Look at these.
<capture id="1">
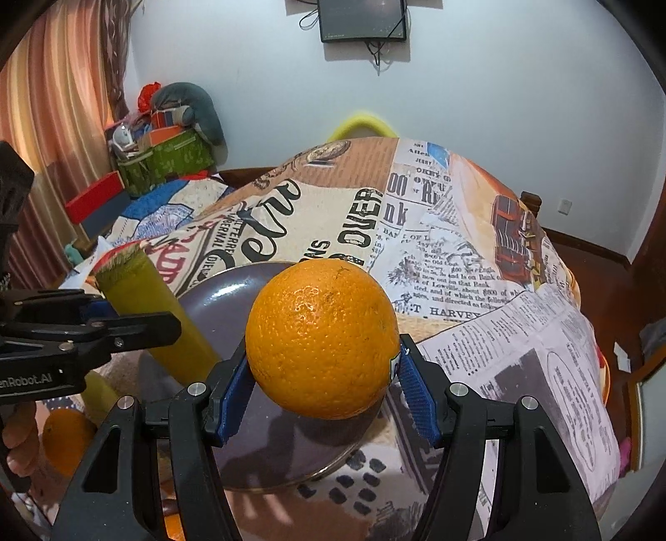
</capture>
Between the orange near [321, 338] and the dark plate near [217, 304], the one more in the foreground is the orange.
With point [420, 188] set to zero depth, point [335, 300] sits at -305 mm.
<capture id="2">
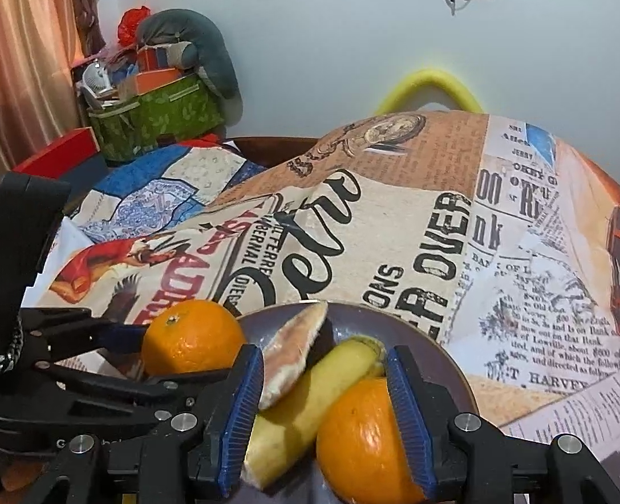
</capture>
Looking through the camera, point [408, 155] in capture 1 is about 437 mm away.
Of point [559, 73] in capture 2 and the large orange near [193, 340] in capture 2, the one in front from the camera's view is the large orange near [193, 340] in capture 2.
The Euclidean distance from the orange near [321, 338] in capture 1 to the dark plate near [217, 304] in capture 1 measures 167 mm.
